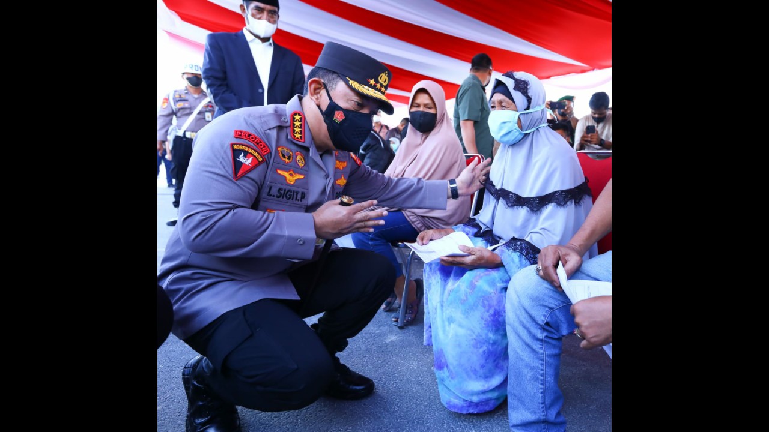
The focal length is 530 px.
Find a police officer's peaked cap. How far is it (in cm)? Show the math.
Position in the image: (357, 71)
Edges: (323, 47), (392, 108)
Size in pixels = sqrt((392 - 323)^2 + (108 - 47)^2) = 92 px
Physical size ≈ 27.4 cm
Depth = focal length * physical size / size in pixels = 530 * 27.4 / 92 = 157.8 cm
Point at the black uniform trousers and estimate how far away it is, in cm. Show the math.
Position in the image: (286, 341)
Edges: (215, 392), (389, 263)
Size in pixels = sqrt((389 - 215)^2 + (392 - 263)^2) = 217 px
Physical size ≈ 56.5 cm
Depth = focal length * physical size / size in pixels = 530 * 56.5 / 217 = 138.0 cm
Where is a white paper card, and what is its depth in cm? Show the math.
Position in the image: (583, 290)
Edges: (558, 261), (610, 357)
Size in pixels = sqrt((610 - 558)^2 + (357 - 261)^2) = 109 px
Physical size ≈ 26.8 cm
Depth = focal length * physical size / size in pixels = 530 * 26.8 / 109 = 130.3 cm
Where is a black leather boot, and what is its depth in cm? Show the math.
Position in the image: (343, 374)
Edges: (315, 323), (358, 398)
Size in pixels = sqrt((358 - 315)^2 + (398 - 323)^2) = 86 px
Physical size ≈ 28.0 cm
Depth = focal length * physical size / size in pixels = 530 * 28.0 / 86 = 172.6 cm
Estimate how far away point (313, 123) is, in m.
1.572
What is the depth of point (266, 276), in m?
1.477
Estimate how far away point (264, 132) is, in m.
1.467
